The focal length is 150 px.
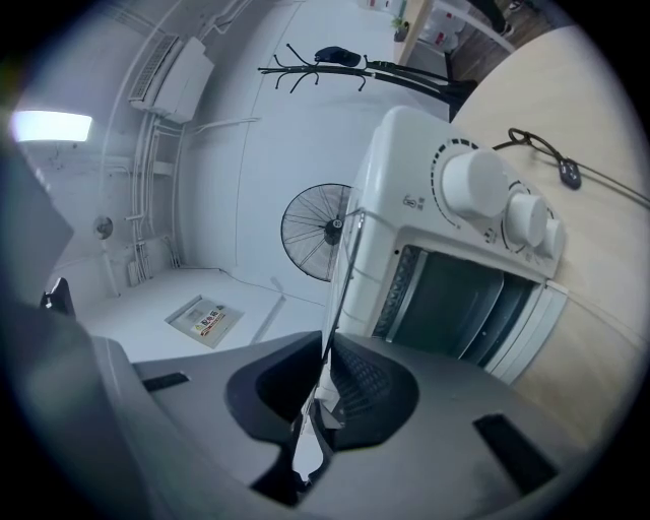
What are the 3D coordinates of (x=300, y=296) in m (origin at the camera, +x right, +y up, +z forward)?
(-0.281, -0.442, 1.649)

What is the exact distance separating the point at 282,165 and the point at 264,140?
0.339 metres

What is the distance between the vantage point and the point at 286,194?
1.376m

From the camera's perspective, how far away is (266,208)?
1436 mm

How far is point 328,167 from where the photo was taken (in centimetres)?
127.2

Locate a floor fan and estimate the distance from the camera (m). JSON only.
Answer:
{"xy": [317, 231], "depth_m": 1.095}

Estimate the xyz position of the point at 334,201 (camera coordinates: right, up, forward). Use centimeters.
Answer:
(6.3, 37.6, 102.1)

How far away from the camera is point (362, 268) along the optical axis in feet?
0.323

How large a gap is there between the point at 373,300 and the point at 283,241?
3.510ft

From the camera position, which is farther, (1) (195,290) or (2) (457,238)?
(1) (195,290)

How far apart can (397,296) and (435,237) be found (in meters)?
0.313

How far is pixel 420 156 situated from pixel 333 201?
1010 mm

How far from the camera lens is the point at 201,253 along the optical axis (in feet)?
5.438

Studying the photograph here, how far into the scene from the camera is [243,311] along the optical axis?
48.68 inches

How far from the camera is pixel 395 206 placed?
7.4 cm

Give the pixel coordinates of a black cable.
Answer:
(545, 143)

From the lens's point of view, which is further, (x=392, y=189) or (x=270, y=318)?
(x=270, y=318)

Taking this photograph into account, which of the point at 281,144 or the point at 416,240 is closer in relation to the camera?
the point at 416,240

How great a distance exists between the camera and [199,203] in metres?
1.468
